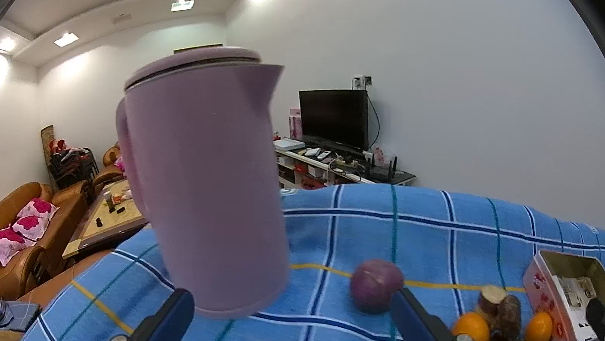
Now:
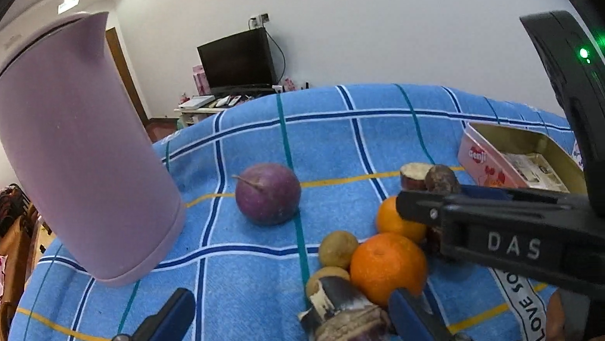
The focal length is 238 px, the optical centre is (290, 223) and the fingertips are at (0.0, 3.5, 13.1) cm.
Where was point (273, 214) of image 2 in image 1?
[378, 305]
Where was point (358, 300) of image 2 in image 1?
out of view
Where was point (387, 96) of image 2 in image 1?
[481, 212]
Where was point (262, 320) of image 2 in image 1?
out of view
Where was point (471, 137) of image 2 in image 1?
[538, 264]
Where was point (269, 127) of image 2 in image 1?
[382, 219]
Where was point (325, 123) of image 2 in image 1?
[428, 228]
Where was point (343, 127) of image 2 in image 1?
[441, 235]
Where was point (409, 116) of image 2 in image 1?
[494, 236]
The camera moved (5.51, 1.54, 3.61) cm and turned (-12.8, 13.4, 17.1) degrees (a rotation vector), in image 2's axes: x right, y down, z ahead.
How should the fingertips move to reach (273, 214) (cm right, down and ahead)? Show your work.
Same point in image 1: (378, 305)
Lens distortion: too large to triangulate
Depth by eye ~ 17.6 cm
Right of the camera = (x - centre x) * depth / focal length = (273 - 290) * 17.6 / 238 = -1.3 cm
Down from the camera = (y - centre y) * depth / focal length = (214 - 223) * 17.6 / 238 = -0.7 cm
From the fingertips = (right, down, depth) - fingertips = (-1.3, -0.7, 17.6) - (0.0, 3.5, 13.1) = (-1.3, -4.2, 4.5) cm
If I closed now, would that point be between the fingertips? no
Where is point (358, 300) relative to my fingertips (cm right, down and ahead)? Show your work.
Same point in image 1: out of view, so can't triangulate
Depth by eye ~ 10.6 cm
Right of the camera ~ 3.2 cm
Down from the camera ~ 3.7 cm
From the fingertips = (right, down, depth) - fingertips = (3.2, 3.7, 10.6) - (0.0, 3.5, 13.1) = (3.2, 0.2, -2.5) cm
If I closed now, would that point be between the fingertips? maybe
